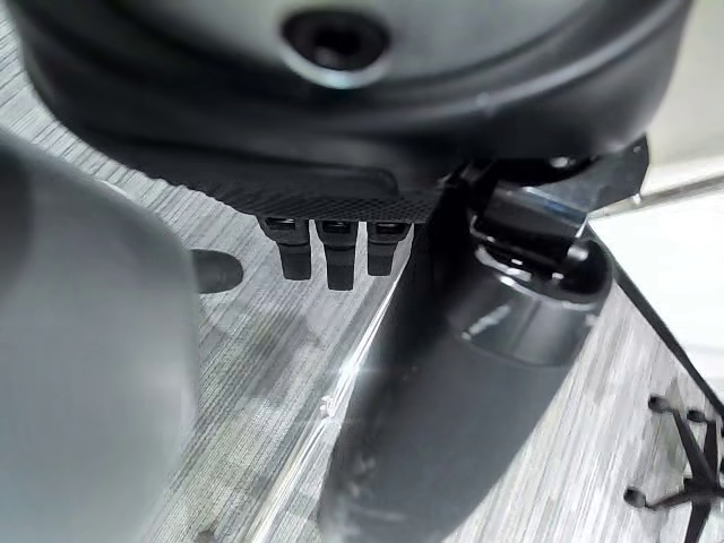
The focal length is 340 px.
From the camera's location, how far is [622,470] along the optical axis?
52.67 inches

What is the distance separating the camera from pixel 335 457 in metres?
0.101

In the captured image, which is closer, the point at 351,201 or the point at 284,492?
the point at 351,201

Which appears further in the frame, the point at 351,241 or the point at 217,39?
the point at 351,241

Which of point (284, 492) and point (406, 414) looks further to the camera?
point (284, 492)

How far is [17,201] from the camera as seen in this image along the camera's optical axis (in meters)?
0.135

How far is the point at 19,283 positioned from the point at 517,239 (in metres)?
0.179

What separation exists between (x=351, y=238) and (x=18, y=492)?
16.4 centimetres

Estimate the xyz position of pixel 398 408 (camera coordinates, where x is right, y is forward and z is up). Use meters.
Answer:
(0.005, 0.073, -0.026)

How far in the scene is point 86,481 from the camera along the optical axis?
0.498 ft

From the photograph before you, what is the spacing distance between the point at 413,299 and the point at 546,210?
1.14 inches

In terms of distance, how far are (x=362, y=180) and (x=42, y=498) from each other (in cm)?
18.5

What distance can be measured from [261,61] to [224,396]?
63.3cm

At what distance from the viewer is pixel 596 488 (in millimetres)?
1246

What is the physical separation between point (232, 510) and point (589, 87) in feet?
2.429

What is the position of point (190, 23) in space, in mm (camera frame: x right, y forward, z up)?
(-23, 43, 33)

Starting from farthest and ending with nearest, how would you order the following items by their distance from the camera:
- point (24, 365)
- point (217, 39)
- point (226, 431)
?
point (226, 431) → point (24, 365) → point (217, 39)

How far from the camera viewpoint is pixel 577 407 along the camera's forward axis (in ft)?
3.837

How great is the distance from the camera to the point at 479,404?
66 mm

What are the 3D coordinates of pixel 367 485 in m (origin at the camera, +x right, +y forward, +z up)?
(-0.002, 0.085, -0.049)

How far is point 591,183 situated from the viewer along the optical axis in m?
0.057

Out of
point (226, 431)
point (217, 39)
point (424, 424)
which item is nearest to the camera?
point (217, 39)

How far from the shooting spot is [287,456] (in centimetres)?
64.1
